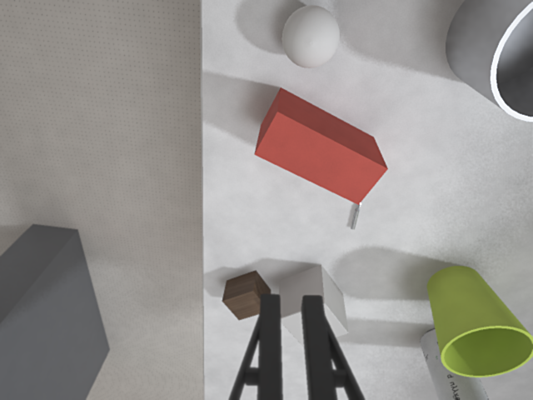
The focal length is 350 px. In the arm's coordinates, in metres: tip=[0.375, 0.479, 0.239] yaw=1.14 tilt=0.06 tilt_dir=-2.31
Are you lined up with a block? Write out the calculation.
Block: pixel (320, 147)
Where the gripper would land: (294, 93)
Error right in the image: about 0.022 m
Error up in the image: about -0.022 m
Image right, in the arm's axes = (cos(yaw), sin(yaw)) = (cos(1.14), sin(1.14)) = (0.418, 0.909)
Image up, in the arm's axes = (-sin(yaw), cos(yaw)) = (-0.909, 0.418)
Move = error right * image right + error up * image up = 0.022 * (0.418, 0.909) + (-0.022) * (-0.909, 0.418) = (0.029, 0.011) m
Goal = tip + move = (0.375, 0.479) + (0.029, 0.011) = (0.404, 0.490) m
Distance to move = sqrt(0.029^2 + 0.011^2) = 0.031 m
Lined up (within 0.02 m)? 0.031 >= 0.02, so no
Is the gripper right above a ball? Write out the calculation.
Ball: pixel (311, 37)
Where the gripper would land: (294, 93)
Error right in the image: about 0.008 m
Error up in the image: about 0.053 m
Image right, in the arm's axes = (cos(yaw), sin(yaw)) = (cos(1.14), sin(1.14)) = (0.418, 0.909)
Image up, in the arm's axes = (-sin(yaw), cos(yaw)) = (-0.909, 0.418)
Move = error right * image right + error up * image up = 0.008 * (0.418, 0.909) + 0.053 * (-0.909, 0.418) = (-0.045, 0.029) m
Goal = tip + move = (0.375, 0.479) + (-0.045, 0.029) = (0.330, 0.508) m
Distance to move = sqrt((-0.045)^2 + 0.029^2) = 0.054 m
Lined up (within 0.02 m)? 0.054 >= 0.02, so no
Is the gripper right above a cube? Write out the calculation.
Cube: pixel (311, 285)
Where the gripper would land: (294, 93)
Error right in the image: about 0.036 m
Error up in the image: about -0.210 m
Image right, in the arm's axes = (cos(yaw), sin(yaw)) = (cos(1.14), sin(1.14)) = (0.418, 0.909)
Image up, in the arm's axes = (-sin(yaw), cos(yaw)) = (-0.909, 0.418)
Move = error right * image right + error up * image up = 0.036 * (0.418, 0.909) + (-0.210) * (-0.909, 0.418) = (0.206, -0.055) m
Goal = tip + move = (0.375, 0.479) + (0.206, -0.055) = (0.581, 0.424) m
Distance to move = sqrt(0.206^2 + (-0.055)^2) = 0.213 m
Lined up (within 0.02 m)? 0.213 >= 0.02, so no
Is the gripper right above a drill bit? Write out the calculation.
Drill bit: pixel (355, 217)
Where the gripper would land: (294, 93)
Error right in the image: about 0.075 m
Error up in the image: about -0.126 m
Image right, in the arm's axes = (cos(yaw), sin(yaw)) = (cos(1.14), sin(1.14)) = (0.418, 0.909)
Image up, in the arm's axes = (-sin(yaw), cos(yaw)) = (-0.909, 0.418)
Move = error right * image right + error up * image up = 0.075 * (0.418, 0.909) + (-0.126) * (-0.909, 0.418) = (0.146, 0.016) m
Goal = tip + move = (0.375, 0.479) + (0.146, 0.016) = (0.521, 0.495) m
Distance to move = sqrt(0.146^2 + 0.016^2) = 0.147 m
Lined up (within 0.02 m)? 0.147 >= 0.02, so no
